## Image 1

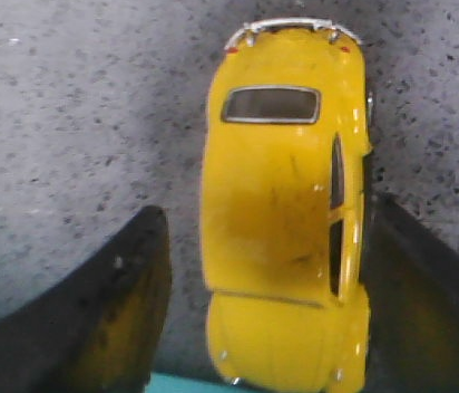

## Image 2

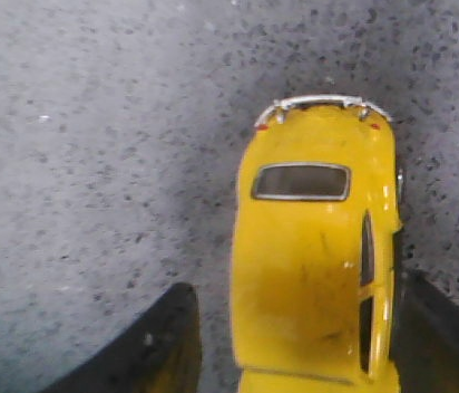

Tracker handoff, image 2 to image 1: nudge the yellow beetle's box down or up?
up

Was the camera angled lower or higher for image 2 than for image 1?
higher

